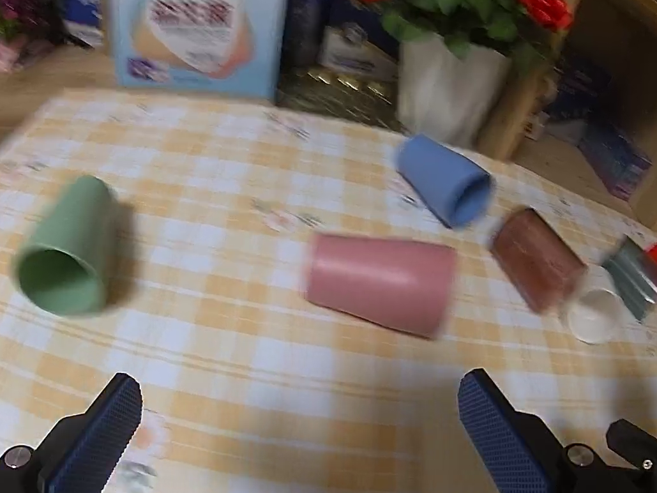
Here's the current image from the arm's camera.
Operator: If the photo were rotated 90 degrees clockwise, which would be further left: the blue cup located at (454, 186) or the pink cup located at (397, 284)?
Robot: the pink cup
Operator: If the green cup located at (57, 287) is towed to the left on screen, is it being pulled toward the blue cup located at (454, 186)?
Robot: no
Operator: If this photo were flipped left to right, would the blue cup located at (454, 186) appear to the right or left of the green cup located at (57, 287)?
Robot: left
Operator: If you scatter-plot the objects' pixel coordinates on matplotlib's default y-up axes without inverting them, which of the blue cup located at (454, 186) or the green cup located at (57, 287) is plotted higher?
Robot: the green cup
